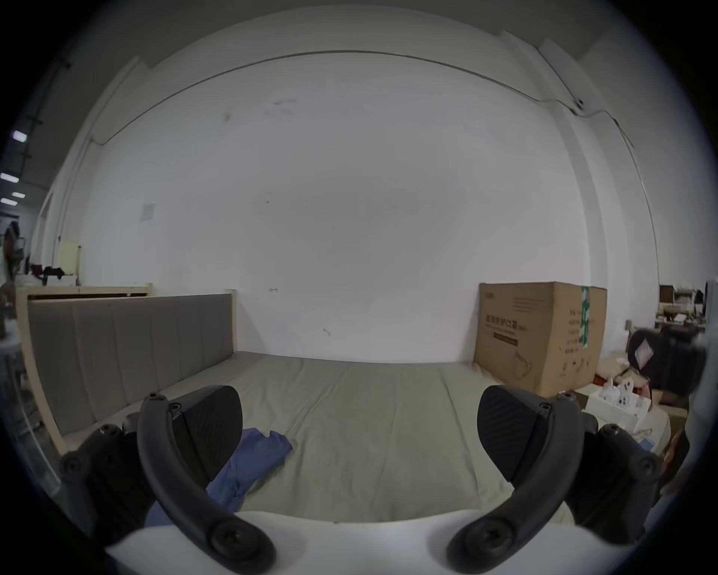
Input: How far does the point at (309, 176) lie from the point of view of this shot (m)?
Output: 1.188
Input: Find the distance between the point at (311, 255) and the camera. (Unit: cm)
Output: 119.0
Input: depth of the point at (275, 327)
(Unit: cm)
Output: 118.5
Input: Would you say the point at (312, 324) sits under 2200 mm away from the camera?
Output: yes
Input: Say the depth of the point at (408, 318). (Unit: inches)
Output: 47.3
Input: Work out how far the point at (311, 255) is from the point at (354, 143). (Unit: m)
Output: 0.799
